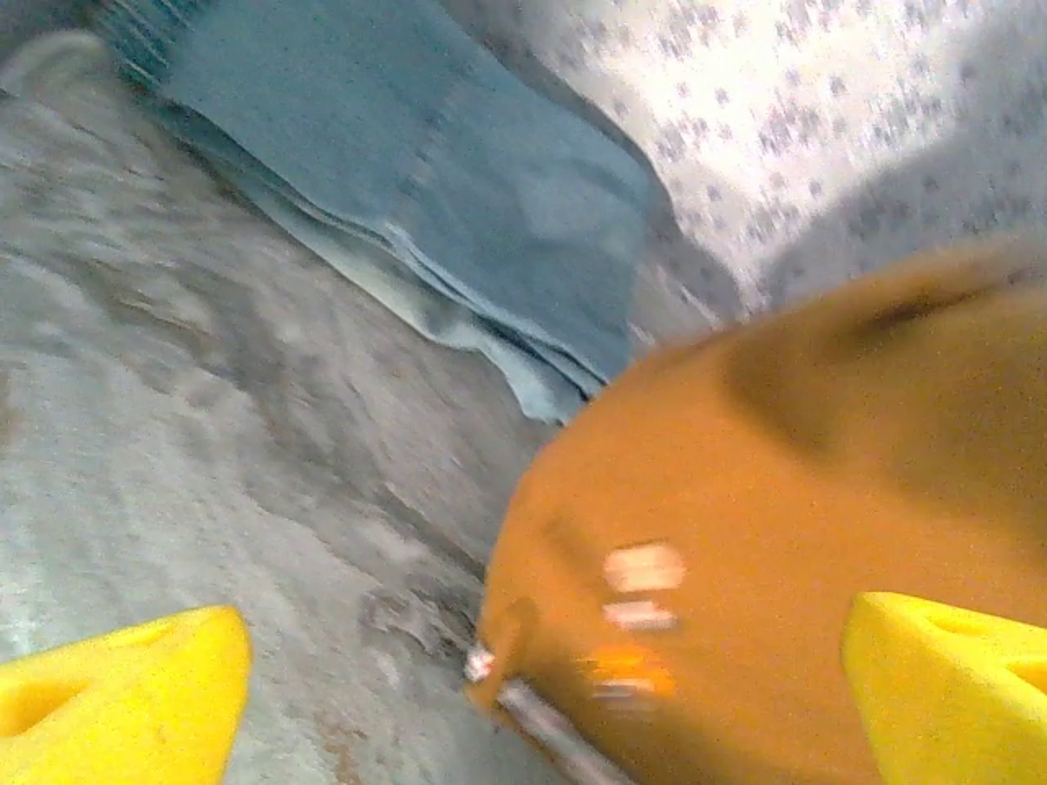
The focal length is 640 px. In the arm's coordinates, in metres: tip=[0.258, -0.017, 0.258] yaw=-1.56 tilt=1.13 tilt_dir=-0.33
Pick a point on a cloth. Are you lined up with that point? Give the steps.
Cloth: pixel (499, 197)
Spot straight below the gripper: (204, 741)
Gap right in the image ≈ 0.103 m
Gap up in the image ≈ 0.355 m
Image right, in the arm's axes = (cos(yaw), sin(yaw)) = (cos(-1.56), sin(-1.56)) = (0.011, -1.000)
Image up, in the arm's axes = (-sin(yaw), cos(yaw)) = (1.000, 0.011)
Move = gap right × image right + gap up × image up = 0.103 × (0.011, -1.000) + 0.355 × (1.000, 0.011) = (0.356, -0.099) m
Target = tip + move = (0.258, -0.017) + (0.356, -0.099) = (0.614, -0.116) m
Distance to move = √(0.356² + (-0.099)²) = 0.370 m
Lined up (within 0.02 m)? 0.370 ≥ 0.02, so no
